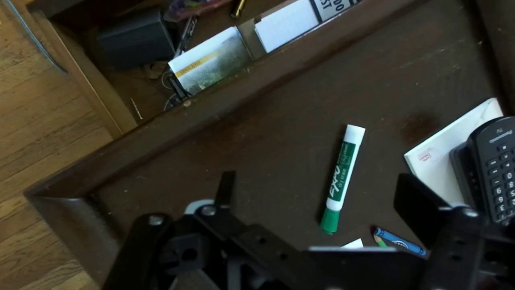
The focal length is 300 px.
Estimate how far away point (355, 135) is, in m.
0.305
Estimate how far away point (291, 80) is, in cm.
30.2
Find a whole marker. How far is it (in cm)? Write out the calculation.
Pixel: (344, 173)
Opposite edges: (326, 233), (356, 126)
Size in pixels = √((356 - 326)² + (233 - 126)²) = 111 px
Real size ≈ 11.9 cm
Distance from the camera = focal length · real size / size in pixels = 300 · 11.9 / 111 = 32.2 cm
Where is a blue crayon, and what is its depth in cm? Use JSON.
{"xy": [400, 240], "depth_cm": 35.0}
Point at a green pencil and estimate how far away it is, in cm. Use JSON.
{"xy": [379, 240], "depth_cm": 35.0}
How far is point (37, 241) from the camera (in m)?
0.948
